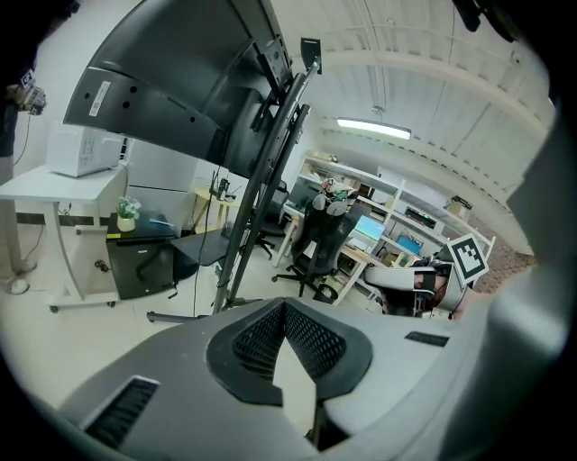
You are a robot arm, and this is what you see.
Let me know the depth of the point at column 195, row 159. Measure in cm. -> 99.5 cm
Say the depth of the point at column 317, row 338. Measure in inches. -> 2.6 in
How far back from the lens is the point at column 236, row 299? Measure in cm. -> 96.2 cm
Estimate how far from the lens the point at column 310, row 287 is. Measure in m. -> 1.613 m
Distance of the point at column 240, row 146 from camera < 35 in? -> Yes
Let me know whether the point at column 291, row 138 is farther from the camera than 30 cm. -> Yes
